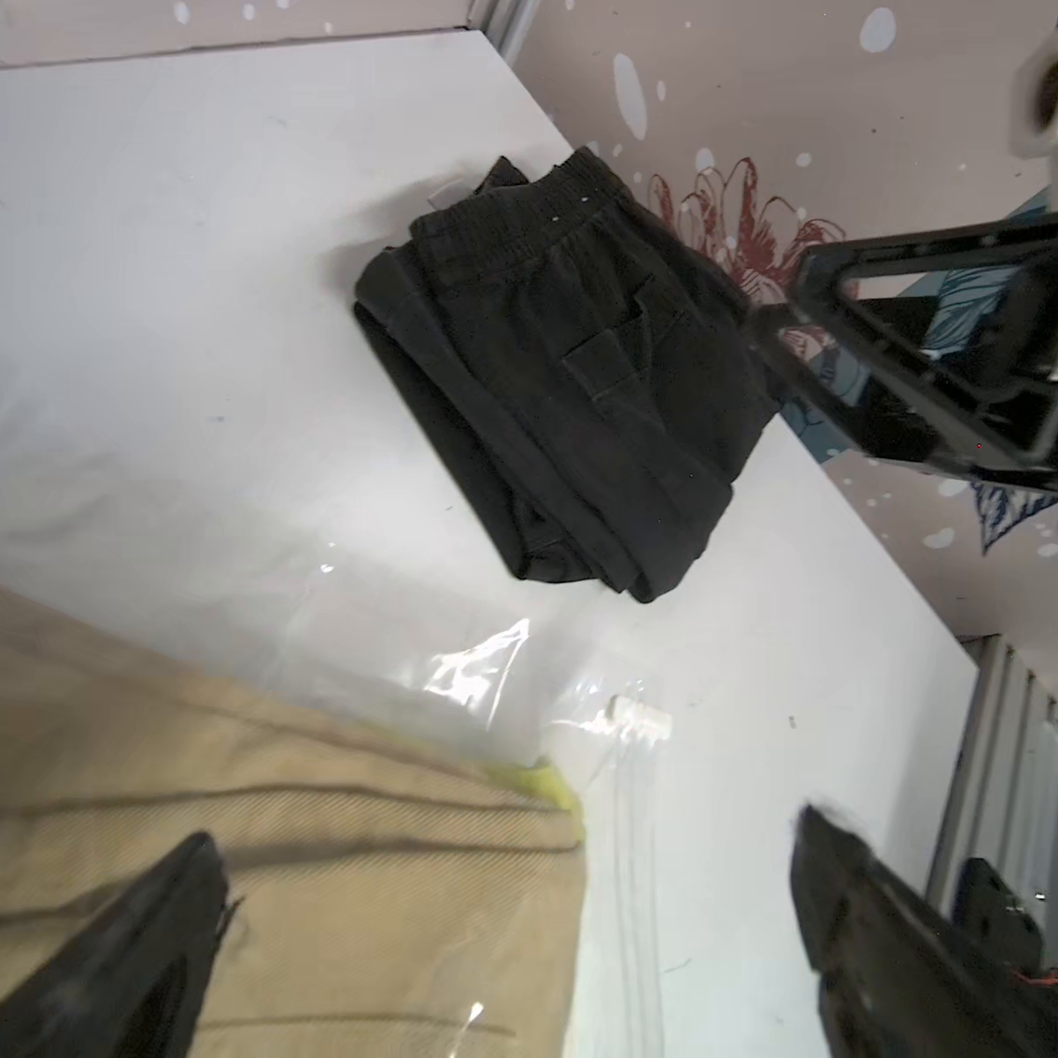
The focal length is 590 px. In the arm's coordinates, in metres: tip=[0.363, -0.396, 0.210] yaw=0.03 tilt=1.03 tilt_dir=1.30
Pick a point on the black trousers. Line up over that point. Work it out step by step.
Black trousers: at (589, 391)
Where the gripper would land: (347, 855)
Gap right in the image ≈ 0.120 m
Gap up in the image ≈ 0.233 m
Image right, in the arm's axes = (cos(yaw), sin(yaw)) = (cos(0.03), sin(0.03)) = (1.000, 0.030)
Image up, in the arm's axes = (-sin(yaw), cos(yaw)) = (-0.030, 1.000)
Move = gap right × image right + gap up × image up = 0.120 × (1.000, 0.030) + 0.233 × (-0.030, 1.000) = (0.113, 0.237) m
New position = tip + move = (0.363, -0.396) + (0.113, 0.237) = (0.476, -0.159) m
Length of the move = √(0.113² + 0.237²) = 0.263 m
Lined up before moving (within 0.02 m)? 0.263 ≥ 0.02, so no
